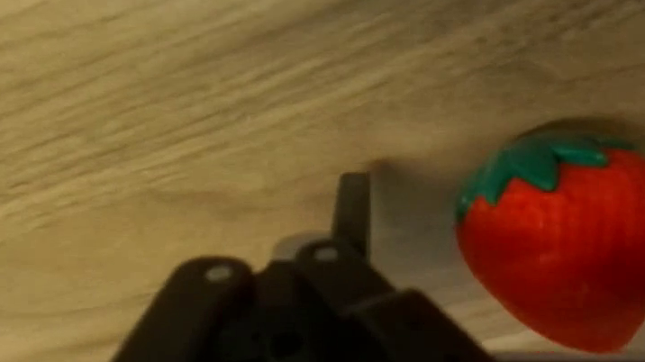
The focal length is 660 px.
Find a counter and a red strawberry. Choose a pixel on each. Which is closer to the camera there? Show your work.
Counter: at (165, 86), depth ≈ 17.4 cm
Red strawberry: at (567, 248), depth ≈ 12.9 cm
Compare the depths: 12.9 < 17.4
Answer: red strawberry
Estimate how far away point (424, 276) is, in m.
0.184
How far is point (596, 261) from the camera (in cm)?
12.9
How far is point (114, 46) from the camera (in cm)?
17.1
